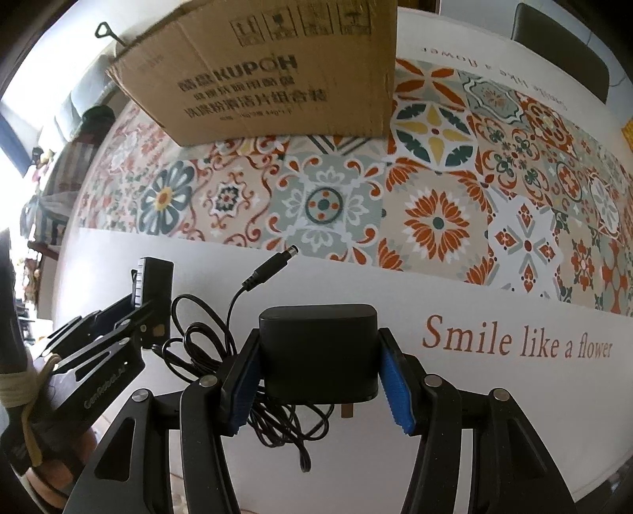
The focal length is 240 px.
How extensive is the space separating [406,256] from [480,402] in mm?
121

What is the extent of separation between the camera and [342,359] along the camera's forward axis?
0.10 meters

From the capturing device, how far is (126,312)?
14.9 cm

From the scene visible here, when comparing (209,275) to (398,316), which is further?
(209,275)

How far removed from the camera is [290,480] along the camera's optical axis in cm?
14.9

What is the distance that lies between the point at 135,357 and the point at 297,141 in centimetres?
21.4

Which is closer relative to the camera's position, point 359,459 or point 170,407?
point 170,407

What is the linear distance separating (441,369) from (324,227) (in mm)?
138

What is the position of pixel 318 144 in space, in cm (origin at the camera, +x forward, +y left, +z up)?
(20.0, 0.2, 11.5)

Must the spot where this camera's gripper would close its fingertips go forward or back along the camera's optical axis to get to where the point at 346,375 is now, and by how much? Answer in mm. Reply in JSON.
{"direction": "back", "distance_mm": 33}

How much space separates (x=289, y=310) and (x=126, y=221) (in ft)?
0.90

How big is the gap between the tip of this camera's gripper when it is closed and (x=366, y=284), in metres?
0.06

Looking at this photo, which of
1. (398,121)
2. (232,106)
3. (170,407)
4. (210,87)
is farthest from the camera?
(398,121)

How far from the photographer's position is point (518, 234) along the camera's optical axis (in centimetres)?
15.5

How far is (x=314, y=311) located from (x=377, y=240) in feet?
0.29

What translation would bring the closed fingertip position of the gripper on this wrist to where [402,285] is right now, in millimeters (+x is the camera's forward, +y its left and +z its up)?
(37, -57, 27)

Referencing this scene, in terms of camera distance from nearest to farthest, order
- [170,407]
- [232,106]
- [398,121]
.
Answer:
[170,407]
[232,106]
[398,121]

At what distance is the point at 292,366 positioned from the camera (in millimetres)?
98

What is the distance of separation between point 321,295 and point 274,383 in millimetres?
85

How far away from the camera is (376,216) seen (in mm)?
179

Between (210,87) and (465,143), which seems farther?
(465,143)

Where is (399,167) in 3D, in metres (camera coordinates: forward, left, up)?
(0.183, -0.066, 0.088)

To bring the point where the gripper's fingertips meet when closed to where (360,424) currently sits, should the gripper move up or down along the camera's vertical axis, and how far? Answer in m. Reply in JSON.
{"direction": "down", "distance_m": 0.075}

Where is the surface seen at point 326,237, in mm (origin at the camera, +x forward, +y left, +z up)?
(182, -5, 26)

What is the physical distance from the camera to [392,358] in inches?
3.50

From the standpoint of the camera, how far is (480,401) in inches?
2.49

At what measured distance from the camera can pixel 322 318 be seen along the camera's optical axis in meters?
0.10
